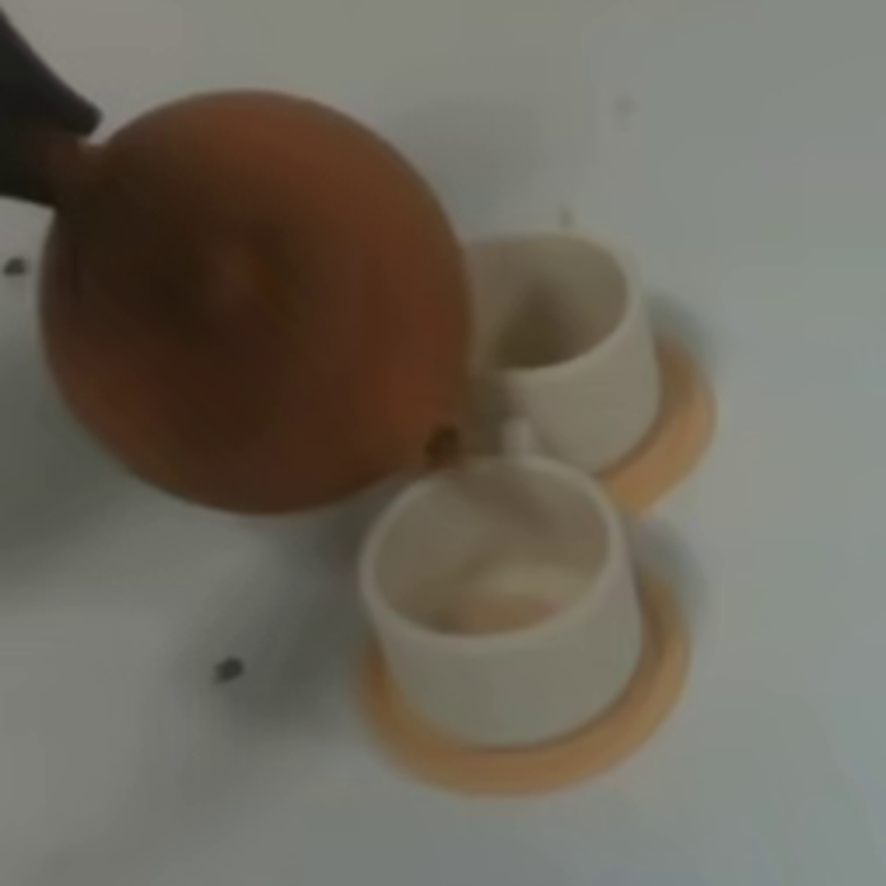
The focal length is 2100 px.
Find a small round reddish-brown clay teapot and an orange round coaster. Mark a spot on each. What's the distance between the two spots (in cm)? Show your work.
Small round reddish-brown clay teapot: at (257, 299), depth ≈ 38.1 cm
Orange round coaster: at (548, 765), depth ≈ 44.8 cm
Difference in the image plane ≈ 9.9 cm
Depth difference = 44.8 − 38.1 = 6.7 cm
Straight-line distance = √(difference in the image plane² + depth difference²) = √(9.9² + 6.7²) = 12.0 cm
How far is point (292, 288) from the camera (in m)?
0.383
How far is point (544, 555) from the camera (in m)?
0.469
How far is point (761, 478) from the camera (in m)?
0.503
